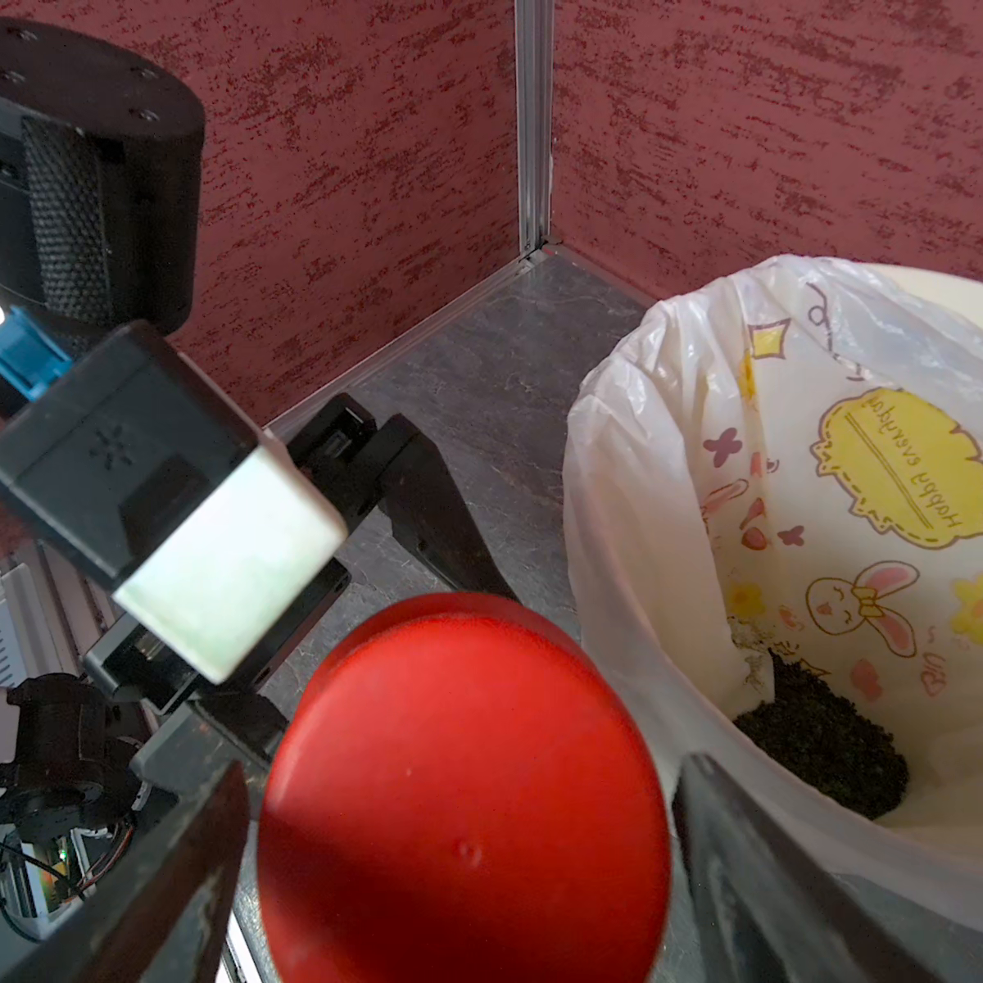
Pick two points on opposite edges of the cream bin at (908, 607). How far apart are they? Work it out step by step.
Actual span ≈ 26.0 cm
Opposite edges: (908, 269), (908, 897)
Apparent span = 897 - 269 = 628 px
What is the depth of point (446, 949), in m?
0.080
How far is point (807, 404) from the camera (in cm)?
29.7
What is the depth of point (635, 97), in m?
0.613
